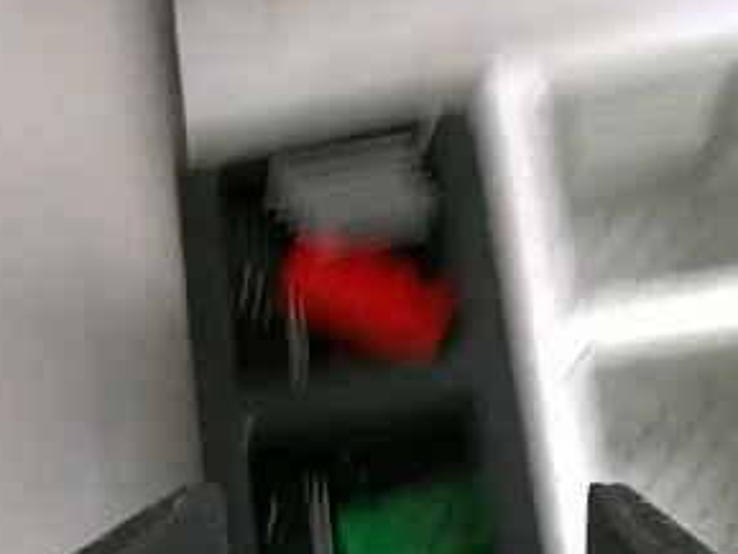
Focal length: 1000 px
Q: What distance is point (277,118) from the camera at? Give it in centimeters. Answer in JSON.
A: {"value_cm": 50.6}
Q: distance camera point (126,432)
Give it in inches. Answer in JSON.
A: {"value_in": 15.7}
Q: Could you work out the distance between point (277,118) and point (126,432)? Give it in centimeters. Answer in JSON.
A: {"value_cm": 18.3}
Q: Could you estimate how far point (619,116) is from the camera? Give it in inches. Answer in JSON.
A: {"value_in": 14.0}
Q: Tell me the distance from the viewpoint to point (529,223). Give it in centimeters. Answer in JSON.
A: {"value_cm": 32.3}
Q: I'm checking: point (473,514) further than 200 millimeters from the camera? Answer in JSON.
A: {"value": true}
